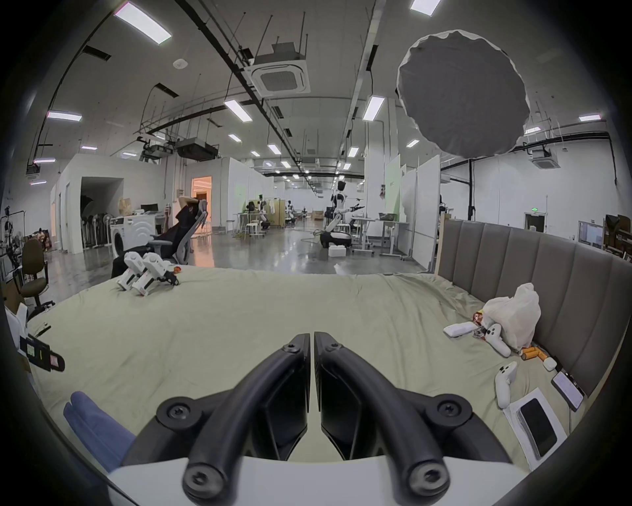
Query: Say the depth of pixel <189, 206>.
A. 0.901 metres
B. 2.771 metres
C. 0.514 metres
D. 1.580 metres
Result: D
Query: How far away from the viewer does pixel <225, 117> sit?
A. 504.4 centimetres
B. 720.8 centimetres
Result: A
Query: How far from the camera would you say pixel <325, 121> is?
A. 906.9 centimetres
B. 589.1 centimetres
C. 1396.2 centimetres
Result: B
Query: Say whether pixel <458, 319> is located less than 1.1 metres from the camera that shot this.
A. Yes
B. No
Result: A
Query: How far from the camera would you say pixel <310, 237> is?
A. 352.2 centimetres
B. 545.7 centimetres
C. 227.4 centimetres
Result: B
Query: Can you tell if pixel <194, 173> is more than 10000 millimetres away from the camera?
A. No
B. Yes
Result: A
